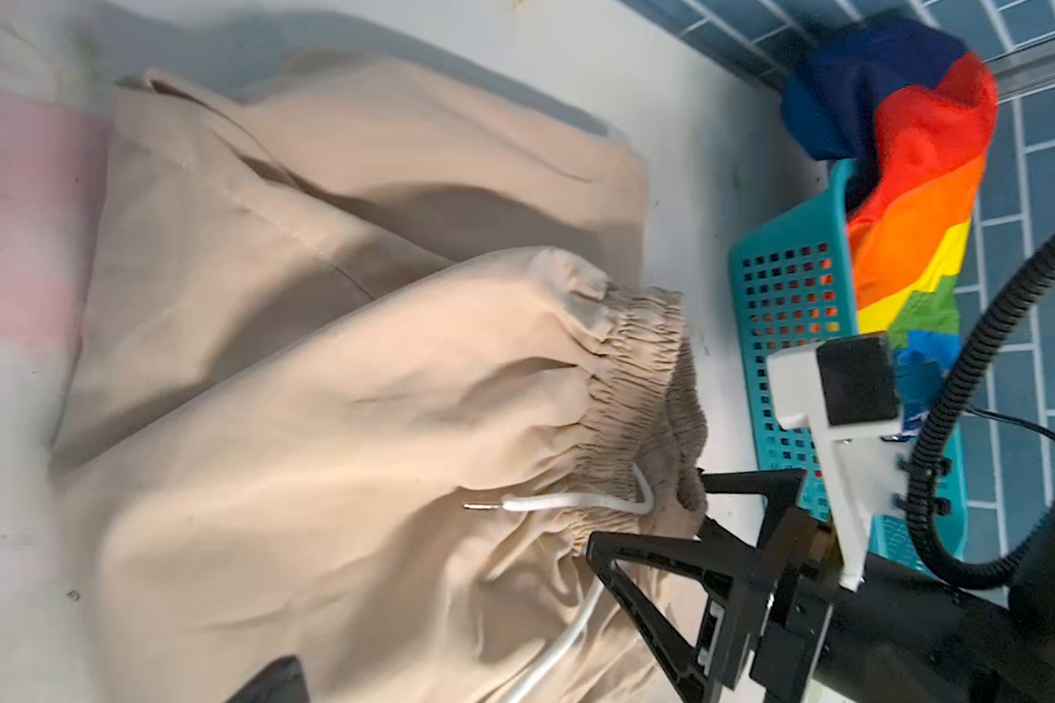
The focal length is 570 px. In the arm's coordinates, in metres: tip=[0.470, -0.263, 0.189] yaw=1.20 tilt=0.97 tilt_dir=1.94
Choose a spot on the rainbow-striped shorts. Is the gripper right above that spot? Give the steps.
Rainbow-striped shorts: pixel (911, 190)
Going straight down, the gripper lands at: (265, 546)
Offset right in the image ~ 0.375 m
Offset up in the image ~ 0.189 m
Image right, in the arm's axes = (cos(yaw), sin(yaw)) = (cos(1.20), sin(1.20)) = (0.362, 0.932)
Image up, in the arm's axes = (-sin(yaw), cos(yaw)) = (-0.932, 0.362)
Move = offset right * image right + offset up * image up = 0.375 * (0.362, 0.932) + 0.189 * (-0.932, 0.362) = (-0.040, 0.418) m
Target = tip + move = (0.470, -0.263) + (-0.040, 0.418) = (0.430, 0.155) m
Length of the move = sqrt((-0.040)**2 + 0.418**2) = 0.420 m
Lined up (within 0.02 m)? 0.420 >= 0.02, so no
